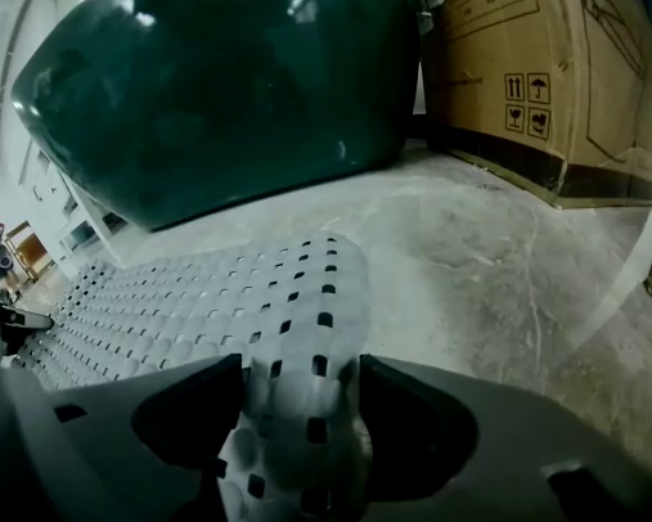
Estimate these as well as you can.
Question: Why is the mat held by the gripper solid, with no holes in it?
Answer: The mat isn't solid; it has rows of small holes all over it.

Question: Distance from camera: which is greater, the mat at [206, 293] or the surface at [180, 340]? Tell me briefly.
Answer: It's the mat at [206, 293].

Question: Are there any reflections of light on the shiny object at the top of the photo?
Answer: Yes, there are bright highlights on its glossy surface.

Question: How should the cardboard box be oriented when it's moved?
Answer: Upright, with its arrows pointing up

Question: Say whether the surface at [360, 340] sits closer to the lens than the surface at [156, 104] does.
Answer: yes

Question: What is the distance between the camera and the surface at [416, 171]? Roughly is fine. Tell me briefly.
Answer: The surface at [416, 171] sits about 357 mm away.

